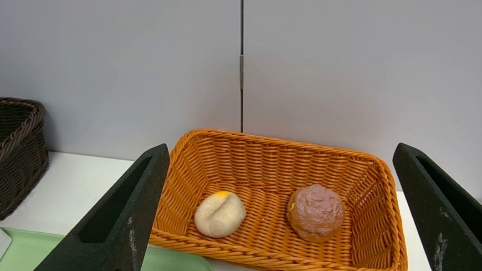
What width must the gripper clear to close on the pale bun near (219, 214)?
66 mm.
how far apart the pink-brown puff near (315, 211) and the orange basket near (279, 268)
99 mm.
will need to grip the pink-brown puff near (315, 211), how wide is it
72 mm.
